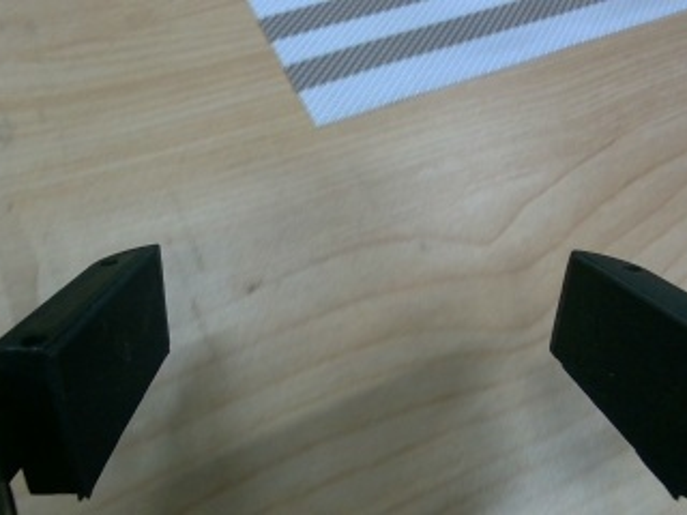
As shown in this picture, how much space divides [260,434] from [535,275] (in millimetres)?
85

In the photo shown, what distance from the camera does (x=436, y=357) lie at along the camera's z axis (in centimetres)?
12.1

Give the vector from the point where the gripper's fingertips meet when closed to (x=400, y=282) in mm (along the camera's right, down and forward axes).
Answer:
(12, -1, 14)

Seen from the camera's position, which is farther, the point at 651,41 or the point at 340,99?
the point at 651,41

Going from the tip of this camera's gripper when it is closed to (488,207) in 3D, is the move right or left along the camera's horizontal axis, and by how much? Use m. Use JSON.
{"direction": "right", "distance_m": 0.039}

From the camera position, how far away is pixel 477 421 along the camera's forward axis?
0.380 ft

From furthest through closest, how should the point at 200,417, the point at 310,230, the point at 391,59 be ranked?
the point at 391,59, the point at 310,230, the point at 200,417

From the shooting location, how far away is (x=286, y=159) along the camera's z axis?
0.139 m

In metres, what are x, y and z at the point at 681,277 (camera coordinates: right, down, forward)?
(0.096, 0.006, 0.137)

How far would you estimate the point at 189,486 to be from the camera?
0.340 feet

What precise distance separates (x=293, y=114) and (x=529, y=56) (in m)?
0.085

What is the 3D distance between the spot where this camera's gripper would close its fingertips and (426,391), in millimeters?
31

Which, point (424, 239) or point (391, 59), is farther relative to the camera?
point (391, 59)

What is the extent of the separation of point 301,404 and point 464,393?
41mm

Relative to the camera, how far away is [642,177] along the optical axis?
14.9cm

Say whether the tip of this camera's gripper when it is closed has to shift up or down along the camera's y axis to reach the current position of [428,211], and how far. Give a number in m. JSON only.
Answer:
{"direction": "up", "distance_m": 0.021}

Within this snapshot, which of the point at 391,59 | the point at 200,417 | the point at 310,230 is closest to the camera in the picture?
the point at 200,417

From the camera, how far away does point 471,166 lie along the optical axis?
0.144m

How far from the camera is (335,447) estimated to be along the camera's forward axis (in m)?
0.110

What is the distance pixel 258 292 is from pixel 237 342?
0.014 m

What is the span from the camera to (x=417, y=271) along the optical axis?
0.129 m

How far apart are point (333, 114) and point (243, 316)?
2.74 inches

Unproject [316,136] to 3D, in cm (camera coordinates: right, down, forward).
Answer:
(-0.8, -3.7, 14.3)

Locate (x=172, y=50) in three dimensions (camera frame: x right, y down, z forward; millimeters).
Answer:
(-56, -68, 150)

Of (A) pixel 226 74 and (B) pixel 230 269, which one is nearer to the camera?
(B) pixel 230 269

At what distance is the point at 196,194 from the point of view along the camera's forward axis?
132mm

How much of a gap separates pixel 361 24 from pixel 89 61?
9.2 cm
